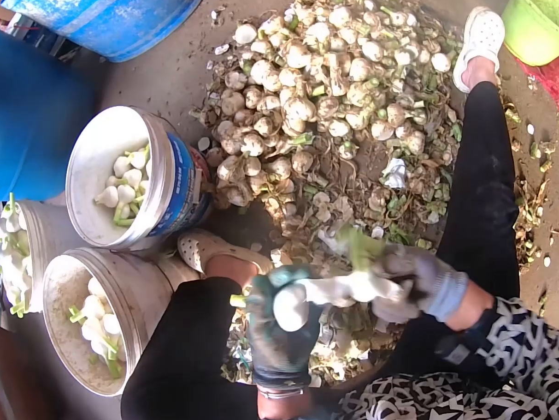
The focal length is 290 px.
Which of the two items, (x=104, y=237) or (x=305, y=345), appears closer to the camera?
(x=305, y=345)

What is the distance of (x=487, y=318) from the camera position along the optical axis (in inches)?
9.99

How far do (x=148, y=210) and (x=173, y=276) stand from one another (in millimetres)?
230

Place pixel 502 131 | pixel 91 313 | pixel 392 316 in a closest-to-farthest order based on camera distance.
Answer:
pixel 392 316 < pixel 502 131 < pixel 91 313

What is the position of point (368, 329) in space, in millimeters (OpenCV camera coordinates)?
(196, 264, 570)

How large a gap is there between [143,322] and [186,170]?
0.310m

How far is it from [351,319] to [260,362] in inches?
12.53

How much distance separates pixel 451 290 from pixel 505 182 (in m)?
0.255

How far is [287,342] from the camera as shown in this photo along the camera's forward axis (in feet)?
0.969

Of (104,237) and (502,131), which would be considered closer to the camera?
(502,131)

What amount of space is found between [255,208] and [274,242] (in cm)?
9.7

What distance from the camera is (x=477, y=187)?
0.406m

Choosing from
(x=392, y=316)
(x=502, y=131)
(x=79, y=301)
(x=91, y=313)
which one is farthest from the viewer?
(x=79, y=301)

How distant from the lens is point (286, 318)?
29.0 centimetres

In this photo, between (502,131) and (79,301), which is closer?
(502,131)

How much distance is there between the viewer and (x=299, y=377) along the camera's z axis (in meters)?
0.299

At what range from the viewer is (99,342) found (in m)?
0.478

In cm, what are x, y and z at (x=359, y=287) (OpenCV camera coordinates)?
(8.2, 8.0, 27.9)

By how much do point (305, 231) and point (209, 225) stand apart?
254 millimetres

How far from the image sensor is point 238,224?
28.21 inches

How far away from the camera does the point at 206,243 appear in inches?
26.35

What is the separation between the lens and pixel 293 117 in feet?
1.882

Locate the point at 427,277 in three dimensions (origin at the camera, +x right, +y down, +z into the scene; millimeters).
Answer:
(162, 73, 276)
